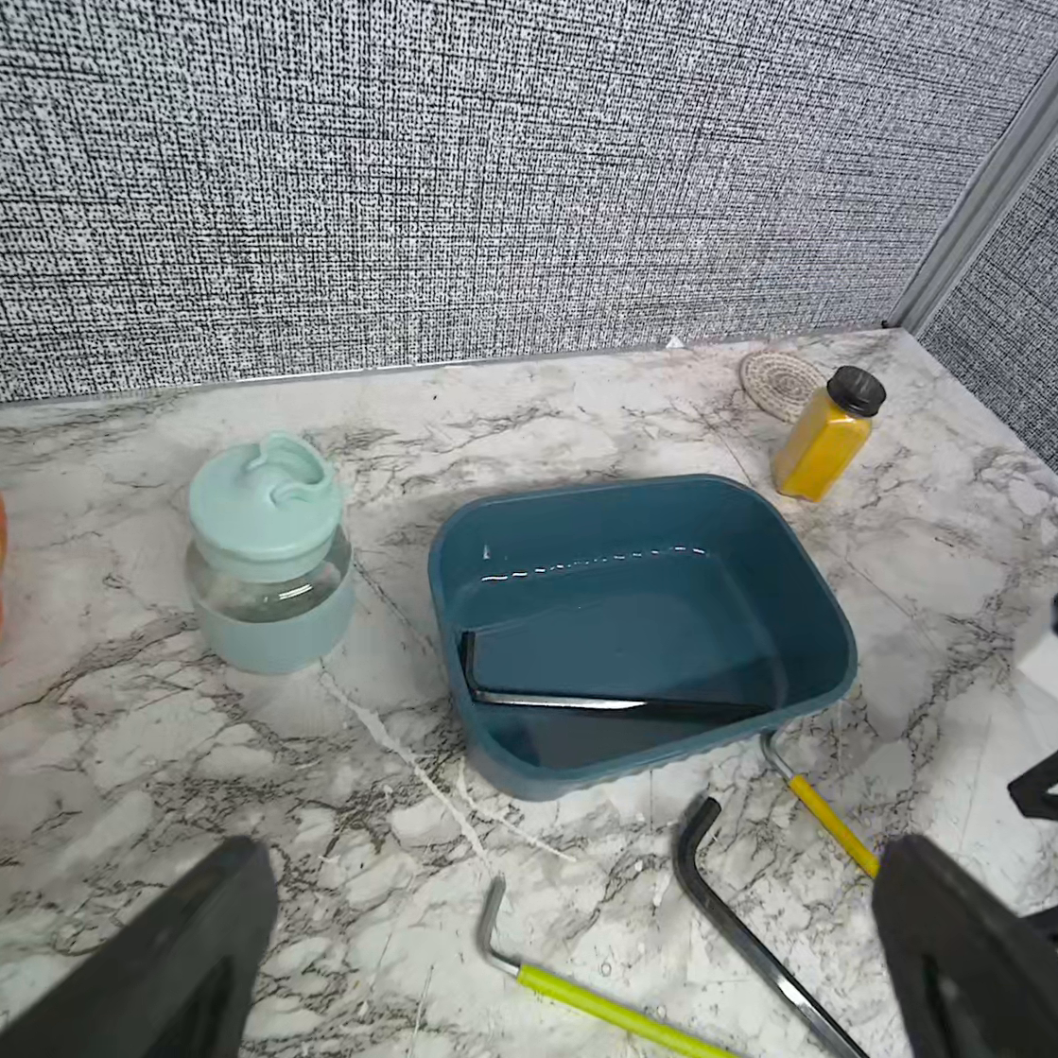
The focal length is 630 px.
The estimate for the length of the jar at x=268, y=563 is 0.116 m.
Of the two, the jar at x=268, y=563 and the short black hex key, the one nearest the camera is the jar.
